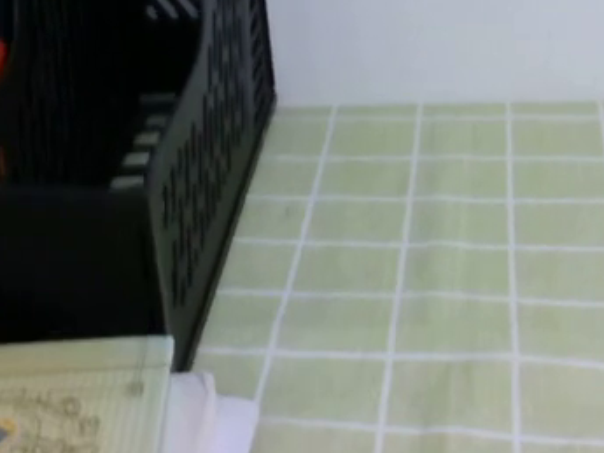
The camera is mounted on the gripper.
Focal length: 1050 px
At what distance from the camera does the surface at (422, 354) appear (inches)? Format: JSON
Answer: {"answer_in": 16.6}
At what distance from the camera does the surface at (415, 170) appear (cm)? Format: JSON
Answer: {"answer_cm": 53.7}
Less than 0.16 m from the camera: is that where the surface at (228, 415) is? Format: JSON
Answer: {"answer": false}
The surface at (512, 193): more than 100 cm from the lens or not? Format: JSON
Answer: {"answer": false}
